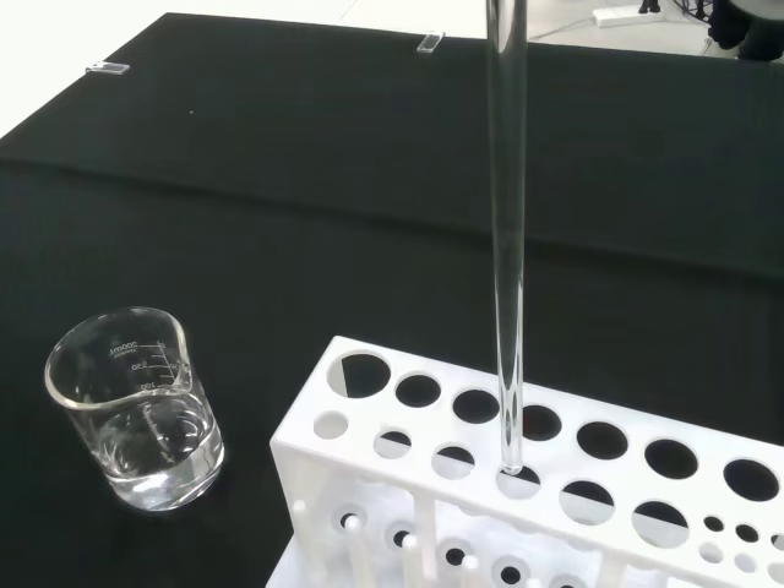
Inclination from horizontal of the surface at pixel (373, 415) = 1 deg
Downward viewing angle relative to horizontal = 42 deg
